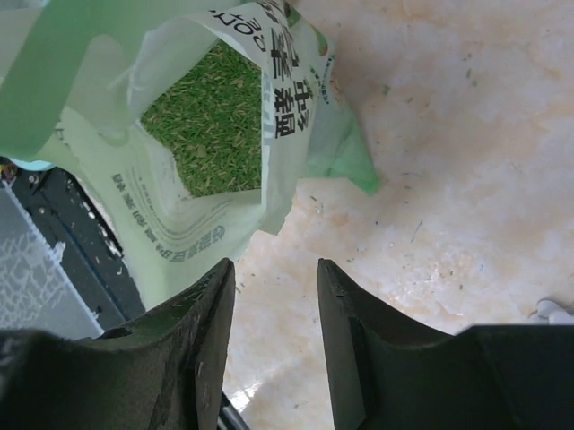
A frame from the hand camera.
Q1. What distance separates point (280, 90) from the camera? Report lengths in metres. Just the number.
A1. 0.149

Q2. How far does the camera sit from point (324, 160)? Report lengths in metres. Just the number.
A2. 0.316

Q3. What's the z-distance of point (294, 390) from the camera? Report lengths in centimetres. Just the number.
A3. 42.5

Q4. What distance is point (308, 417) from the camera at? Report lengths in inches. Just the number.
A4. 16.6

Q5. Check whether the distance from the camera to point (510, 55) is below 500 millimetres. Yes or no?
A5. Yes

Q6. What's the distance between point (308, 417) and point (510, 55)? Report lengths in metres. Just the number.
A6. 0.433

